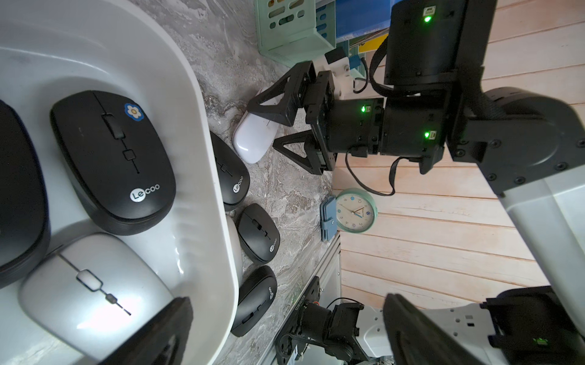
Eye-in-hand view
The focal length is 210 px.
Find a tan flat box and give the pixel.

not in frame

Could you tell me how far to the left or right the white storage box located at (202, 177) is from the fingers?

2.6 inches left

